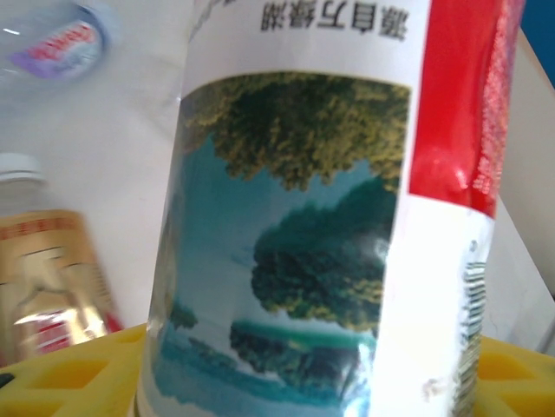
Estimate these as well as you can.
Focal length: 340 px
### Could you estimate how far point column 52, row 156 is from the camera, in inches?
Around 10.1 inches.

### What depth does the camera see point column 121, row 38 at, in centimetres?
The camera is 31.5 centimetres from point column 121, row 38.

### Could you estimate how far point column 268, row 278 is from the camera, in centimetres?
It's about 5.2 centimetres away.

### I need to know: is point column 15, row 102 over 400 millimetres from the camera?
Nope

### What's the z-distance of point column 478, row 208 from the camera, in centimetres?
It's roughly 5.9 centimetres from the lens.

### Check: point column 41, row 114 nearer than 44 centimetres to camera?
Yep

